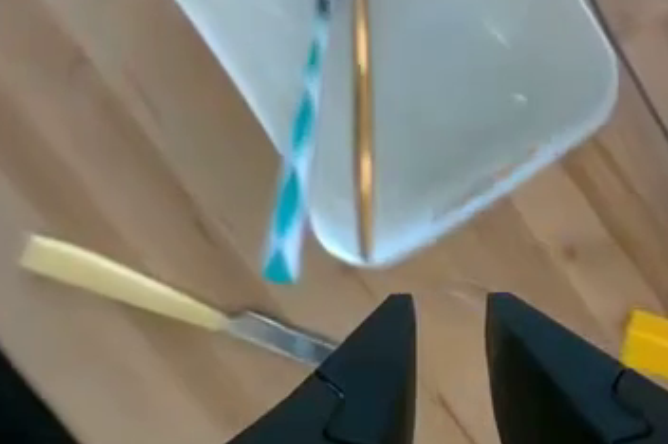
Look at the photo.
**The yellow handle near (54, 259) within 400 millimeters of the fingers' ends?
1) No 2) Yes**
2) Yes

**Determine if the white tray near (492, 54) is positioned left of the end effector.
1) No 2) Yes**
1) No

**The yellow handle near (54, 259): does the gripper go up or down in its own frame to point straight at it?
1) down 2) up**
1) down

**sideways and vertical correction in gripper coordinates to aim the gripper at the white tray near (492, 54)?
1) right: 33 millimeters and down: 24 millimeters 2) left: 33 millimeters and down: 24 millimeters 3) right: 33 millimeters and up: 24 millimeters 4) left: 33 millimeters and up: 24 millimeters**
3) right: 33 millimeters and up: 24 millimeters

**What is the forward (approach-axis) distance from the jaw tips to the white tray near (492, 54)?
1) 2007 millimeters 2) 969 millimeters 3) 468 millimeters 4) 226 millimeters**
4) 226 millimeters

